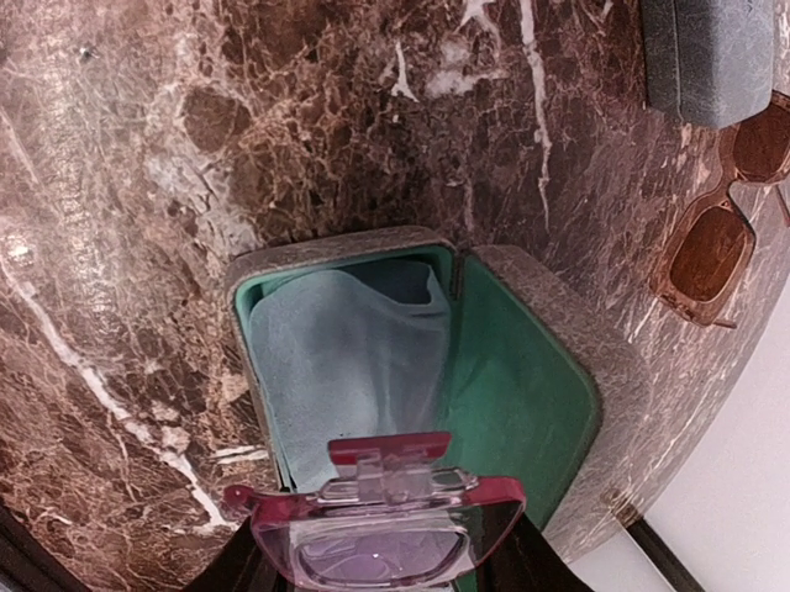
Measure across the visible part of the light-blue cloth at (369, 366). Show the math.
Physical span ≈ 5.5 cm
Edges: (266, 393), (448, 347)
Span in pixels = sqrt((448 - 266)^2 + (393 - 347)^2) = 188 px
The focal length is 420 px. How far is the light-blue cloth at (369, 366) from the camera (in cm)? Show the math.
Depth = focal length * physical span / span in pixels = 420 * 5.5 / 188 = 12.3 cm
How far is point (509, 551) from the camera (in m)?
0.064
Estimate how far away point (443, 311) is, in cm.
11.6
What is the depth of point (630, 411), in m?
0.067
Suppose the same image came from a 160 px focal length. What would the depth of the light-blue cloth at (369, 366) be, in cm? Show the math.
Depth = focal length * physical span / span in pixels = 160 * 5.5 / 188 = 4.7 cm
